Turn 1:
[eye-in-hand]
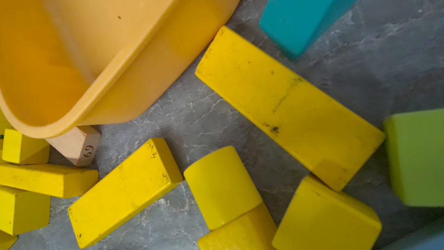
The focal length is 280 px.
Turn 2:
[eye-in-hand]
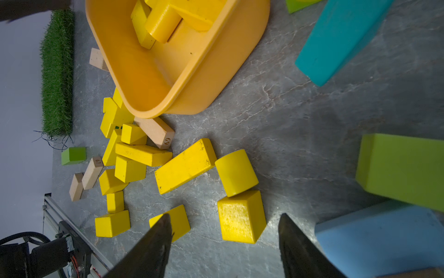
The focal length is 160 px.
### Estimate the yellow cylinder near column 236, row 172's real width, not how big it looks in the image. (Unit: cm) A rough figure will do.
3 centimeters

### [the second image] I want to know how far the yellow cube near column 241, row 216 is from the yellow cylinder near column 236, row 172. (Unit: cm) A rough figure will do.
3 centimeters

